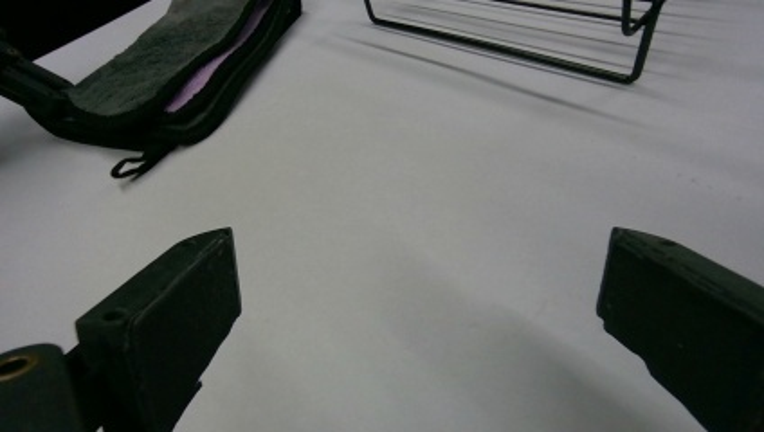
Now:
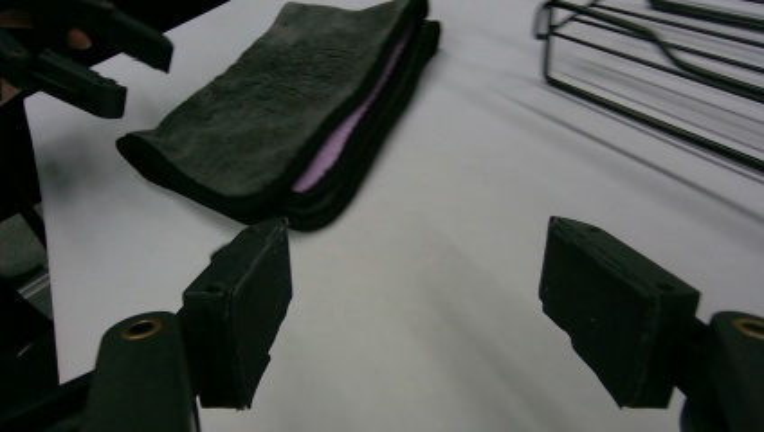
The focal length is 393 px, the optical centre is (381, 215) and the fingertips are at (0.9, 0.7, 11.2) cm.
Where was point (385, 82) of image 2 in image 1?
[250, 34]
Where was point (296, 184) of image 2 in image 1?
[169, 106]
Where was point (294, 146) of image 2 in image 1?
[167, 77]
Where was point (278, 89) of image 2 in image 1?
[167, 54]
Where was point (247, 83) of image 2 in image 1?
[142, 55]
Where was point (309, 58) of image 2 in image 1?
[192, 29]
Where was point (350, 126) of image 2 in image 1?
[217, 64]
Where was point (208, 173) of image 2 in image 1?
[95, 103]
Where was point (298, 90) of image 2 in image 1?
[182, 52]
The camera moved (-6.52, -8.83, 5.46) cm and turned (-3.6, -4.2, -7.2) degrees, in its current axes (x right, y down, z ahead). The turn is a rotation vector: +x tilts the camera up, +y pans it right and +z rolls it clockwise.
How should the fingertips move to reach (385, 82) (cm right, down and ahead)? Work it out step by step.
Same point in image 1: (250, 34)
Lens distortion: small
Without the rotation = (250, 34) rotated by (3.6, 4.2, 7.2) degrees = (303, -6)
Shift in y = -6 - 82 = -88 px
Pixels from centre = -6 - 215 = -221 px
Depth = (focal length × move down - pixels from centre × move ahead) / shift = (393 × (-8.83) - (-221) × 5.46) / (-88) = (-3470.19 - (-1206.66)) / (-88) = -2263.53 / (-88) = 25.7 cm
Right of the camera = (x - centre x) × depth / focal length = (385 - 381) × 25.7 / 393 = 0.3 cm
Down from the camera = (y - centre y) × depth / focal length = (82 - 215) × 25.7 / 393 = -8.7 cm
Offset = (right, down, depth) - fingertips = (0.3, -8.7, 25.7) - (0.9, 0.7, 11.2) = (-0.6, -9.4, 14.5) cm
Would the fingertips close on that exact spot? no
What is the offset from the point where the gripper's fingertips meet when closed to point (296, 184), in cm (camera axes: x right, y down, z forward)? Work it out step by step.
Same point in image 1: (169, 106)
Lens distortion: small
Without the rotation = (169, 106) rotated by (3.6, 4.2, 7.2) degrees = (217, 59)
Shift in y = 59 - 184 = -125 px
Pixels from centre = 59 - 215 = -156 px
Depth = (focal length × move down - pixels from centre × move ahead) / shift = (393 × (-8.83) - (-156) × 5.46) / (-125) = (-3470.19 - (-851.76)) / (-125) = -2618.43 / (-125) = 20.9 cm
Right of the camera = (x - centre x) × depth / focal length = (296 - 381) × 20.9 / 393 = -4.5 cm
Down from the camera = (y - centre y) × depth / focal length = (184 - 215) × 20.9 / 393 = -1.6 cm
Offset = (right, down, depth) - fingertips = (-4.5, -1.6, 20.9) - (0.9, 0.7, 11.2) = (-5.4, -2.3, 9.7) cm
Would the fingertips close on that exact spot? no
